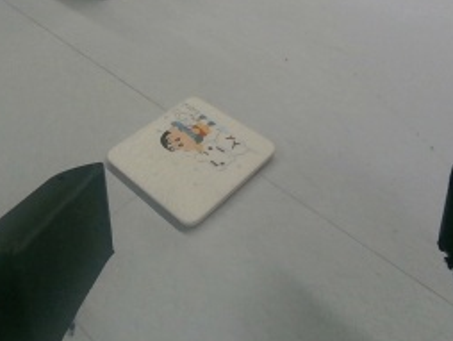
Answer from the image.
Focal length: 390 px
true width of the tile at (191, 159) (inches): 2.2
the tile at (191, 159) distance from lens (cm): 17.5
